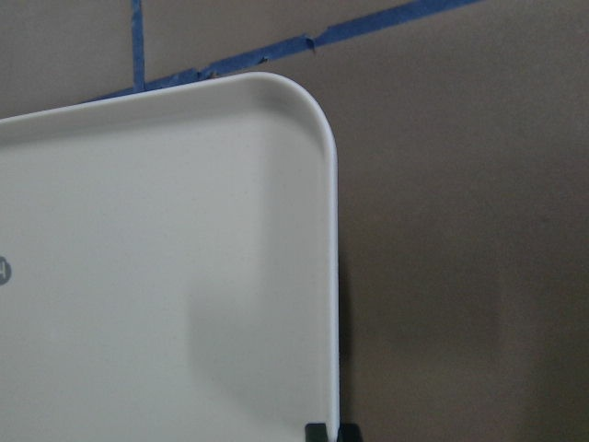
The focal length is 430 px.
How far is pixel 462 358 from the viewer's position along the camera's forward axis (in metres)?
0.201

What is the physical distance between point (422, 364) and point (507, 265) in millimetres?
62

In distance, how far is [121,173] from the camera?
8.34 inches

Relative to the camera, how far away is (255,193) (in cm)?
19.2

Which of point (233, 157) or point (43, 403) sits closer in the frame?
point (233, 157)

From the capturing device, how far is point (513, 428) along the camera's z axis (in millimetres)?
190

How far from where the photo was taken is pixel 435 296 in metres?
0.207

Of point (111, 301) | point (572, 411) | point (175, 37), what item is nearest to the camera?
point (572, 411)

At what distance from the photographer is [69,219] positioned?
0.220 m

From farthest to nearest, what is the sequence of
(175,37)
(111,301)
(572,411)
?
(175,37), (111,301), (572,411)

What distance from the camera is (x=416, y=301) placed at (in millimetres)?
210

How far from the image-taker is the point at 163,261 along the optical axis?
203 millimetres

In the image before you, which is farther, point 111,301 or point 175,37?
point 175,37

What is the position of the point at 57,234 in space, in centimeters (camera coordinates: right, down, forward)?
(-12.5, 0.8, 22.3)

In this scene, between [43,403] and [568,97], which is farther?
[43,403]

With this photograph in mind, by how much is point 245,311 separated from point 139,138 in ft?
0.326

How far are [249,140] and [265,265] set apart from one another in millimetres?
57

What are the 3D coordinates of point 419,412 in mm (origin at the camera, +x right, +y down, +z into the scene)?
(60, 94, 207)

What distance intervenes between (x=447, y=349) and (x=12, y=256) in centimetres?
23.2

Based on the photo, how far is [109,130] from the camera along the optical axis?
0.706 ft

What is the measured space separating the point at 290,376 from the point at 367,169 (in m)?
0.110

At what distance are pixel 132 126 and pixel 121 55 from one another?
127 millimetres

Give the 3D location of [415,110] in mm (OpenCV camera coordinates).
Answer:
(61, -55, 217)
